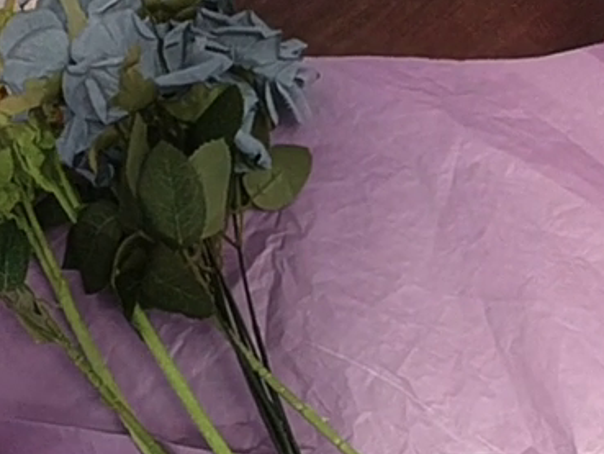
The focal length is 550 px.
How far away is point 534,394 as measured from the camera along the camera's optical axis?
25.1cm

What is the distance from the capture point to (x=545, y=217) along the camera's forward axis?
0.974ft

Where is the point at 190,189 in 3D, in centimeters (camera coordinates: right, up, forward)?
(-5.1, 1.7, 25.1)

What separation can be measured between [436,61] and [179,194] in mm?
217

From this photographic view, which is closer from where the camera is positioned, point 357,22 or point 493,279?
point 493,279

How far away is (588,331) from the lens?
0.260 metres

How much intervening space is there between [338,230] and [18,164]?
8.10 inches

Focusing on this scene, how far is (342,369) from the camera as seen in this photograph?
0.876 ft

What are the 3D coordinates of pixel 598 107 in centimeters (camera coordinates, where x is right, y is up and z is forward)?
(19.8, 8.2, 32.7)

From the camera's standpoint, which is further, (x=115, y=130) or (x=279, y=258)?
(x=279, y=258)

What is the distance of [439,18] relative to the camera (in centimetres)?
40.1

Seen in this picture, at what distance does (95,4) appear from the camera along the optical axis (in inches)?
10.31

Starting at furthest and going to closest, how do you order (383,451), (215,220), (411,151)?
(411,151) → (215,220) → (383,451)

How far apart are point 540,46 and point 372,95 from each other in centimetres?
15.0

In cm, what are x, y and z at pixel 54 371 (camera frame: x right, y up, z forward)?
(-13.9, -7.9, 28.0)

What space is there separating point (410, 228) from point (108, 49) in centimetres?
18.8

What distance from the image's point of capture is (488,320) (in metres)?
0.275

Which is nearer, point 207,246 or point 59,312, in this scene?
point 207,246

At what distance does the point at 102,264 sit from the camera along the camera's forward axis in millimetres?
273

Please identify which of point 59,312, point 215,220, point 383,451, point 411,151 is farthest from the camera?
point 411,151

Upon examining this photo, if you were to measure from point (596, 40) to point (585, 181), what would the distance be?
0.531 feet

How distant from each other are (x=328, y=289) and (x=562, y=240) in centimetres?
13.6

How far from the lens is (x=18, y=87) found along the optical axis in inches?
10.05
